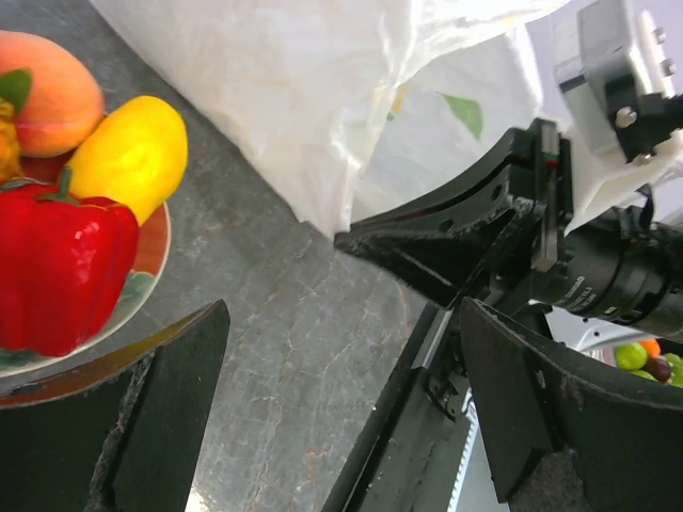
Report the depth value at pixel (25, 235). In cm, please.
roughly 20 centimetres

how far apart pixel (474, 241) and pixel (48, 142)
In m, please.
roughly 0.26 metres

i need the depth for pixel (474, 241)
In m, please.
roughly 0.20 metres

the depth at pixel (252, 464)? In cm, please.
roughly 34 centimetres

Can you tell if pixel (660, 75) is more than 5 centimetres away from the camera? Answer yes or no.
yes

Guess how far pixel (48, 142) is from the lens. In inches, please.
roughly 10 inches

